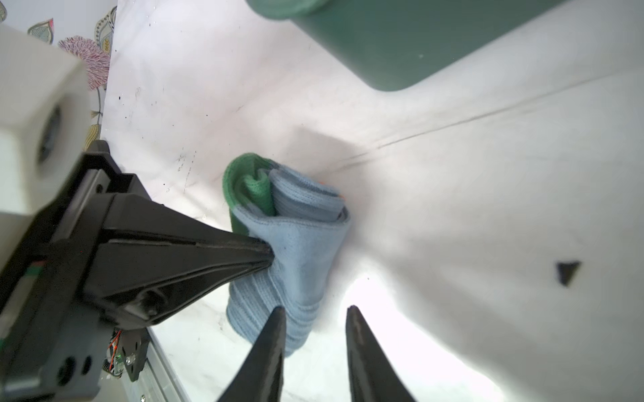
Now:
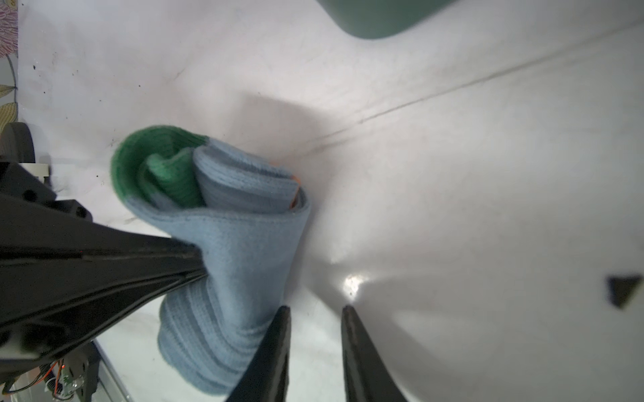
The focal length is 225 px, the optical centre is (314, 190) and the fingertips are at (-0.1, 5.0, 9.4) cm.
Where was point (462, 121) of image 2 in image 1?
[452, 149]
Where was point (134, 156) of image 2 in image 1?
[235, 176]
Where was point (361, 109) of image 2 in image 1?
[379, 138]
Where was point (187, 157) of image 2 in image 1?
[267, 178]
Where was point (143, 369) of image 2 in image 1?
[188, 348]
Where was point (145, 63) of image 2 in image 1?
[213, 98]
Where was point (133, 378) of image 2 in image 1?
[178, 356]
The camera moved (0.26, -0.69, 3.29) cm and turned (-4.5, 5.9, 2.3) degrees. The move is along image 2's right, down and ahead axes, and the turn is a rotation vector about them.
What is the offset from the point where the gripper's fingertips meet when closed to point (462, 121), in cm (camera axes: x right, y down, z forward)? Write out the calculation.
Same point in image 1: (452, 149)
Lens distortion: small
With the camera's turn undone = (452, 149) rotated by (4.5, -5.9, -2.3) degrees = (422, 128)
Disparity in x = 422 - 462 = -40 px
Pixels from centre = 422 - 314 = 108 px
Depth = (focal length * move right - pixels from centre * move ahead) / disparity = (225 * 0.26 - 108 * 3.29) / (-40) = (58.5 - 355.32) / (-40) = -296.82 / (-40) = 7.4 cm
Right of the camera ~ 4.9 cm
Down from the camera ~ -2.1 cm
Offset = (right, down, depth) - fingertips = (4.9, -2.1, 7.4) - (-0.1, 5.0, 9.4) = (5.0, -7.1, -2.0) cm
Between the fingers? no
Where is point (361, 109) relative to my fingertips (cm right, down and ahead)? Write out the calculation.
Same point in image 1: (379, 138)
Lens distortion: small
With the camera's turn undone = (379, 138) rotated by (4.5, -5.9, -2.3) degrees = (353, 118)
Disparity in y = 118 - 109 = 9 px, too small to triangulate
Estimated depth ~ 9.0 cm
Right of the camera = (x - centre x) * depth / focal length = (361 - 314) * 9.0 / 225 = 1.9 cm
Down from the camera = (y - centre y) * depth / focal length = (109 - 190) * 9.0 / 225 = -3.2 cm
Offset = (right, down, depth) - fingertips = (1.9, -3.2, 9.0) - (-0.1, 5.0, 9.4) = (2.0, -8.2, -0.4) cm
Between the fingers? no
